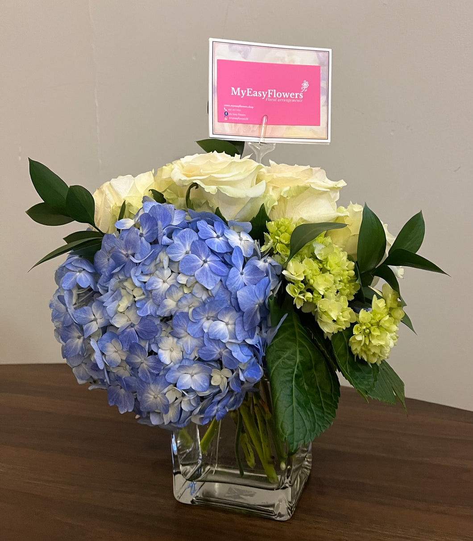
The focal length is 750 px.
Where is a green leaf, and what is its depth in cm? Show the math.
Location: (300, 384)
Opposite edges: (289, 310), (308, 442)
Size in the image = sqrt((308 - 289)^2 + (442 - 310)^2) = 133 px
Real size ≈ 9.3 cm
Distance from the camera = focal length * real size / size in the image = 750 * 9.3 / 133 = 52.4 cm
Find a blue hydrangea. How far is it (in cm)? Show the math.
Location: (168, 314)
Opposite edges: (68, 363), (276, 264)
Size in the image = sqrt((276 - 68)^2 + (363 - 264)^2) = 230 px
Real size ≈ 16.3 cm
Distance from the camera = focal length * real size / size in the image = 750 * 16.3 / 230 = 53.2 cm
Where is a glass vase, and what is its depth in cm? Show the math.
Location: (240, 462)
Opposite edges: (172, 453), (309, 472)
Size in the image = sqrt((309 - 172)^2 + (472 - 453)^2) = 138 px
Real size ≈ 11.2 cm
Distance from the camera = focal length * real size / size in the image = 750 * 11.2 / 138 = 60.9 cm
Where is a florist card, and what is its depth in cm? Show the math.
Location: (269, 92)
Opposite edges: (209, 82), (329, 102)
Size in the image = sqrt((329 - 209)^2 + (102 - 82)^2) = 122 px
Real size ≈ 10.1 cm
Distance from the camera = focal length * real size / size in the image = 750 * 10.1 / 122 = 62.1 cm
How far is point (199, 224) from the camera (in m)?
0.537
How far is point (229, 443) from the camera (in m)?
0.611
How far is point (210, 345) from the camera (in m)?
0.519
